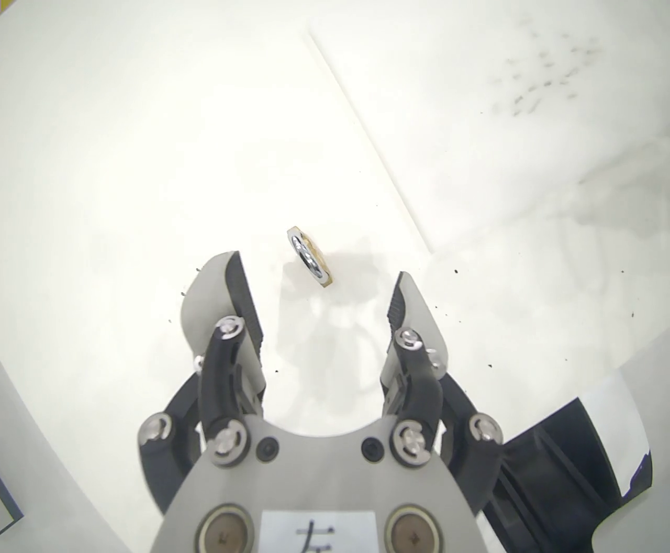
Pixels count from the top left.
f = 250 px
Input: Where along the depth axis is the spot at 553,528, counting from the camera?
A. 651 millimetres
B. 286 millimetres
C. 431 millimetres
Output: C
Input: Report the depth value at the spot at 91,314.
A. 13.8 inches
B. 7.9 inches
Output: B
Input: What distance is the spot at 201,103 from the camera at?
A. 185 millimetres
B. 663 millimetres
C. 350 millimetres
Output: A
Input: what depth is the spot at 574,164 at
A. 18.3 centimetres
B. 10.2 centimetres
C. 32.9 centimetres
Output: A
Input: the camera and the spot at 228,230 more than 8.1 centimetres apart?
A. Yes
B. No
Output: A
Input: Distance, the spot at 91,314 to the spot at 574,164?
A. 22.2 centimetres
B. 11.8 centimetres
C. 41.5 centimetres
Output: C
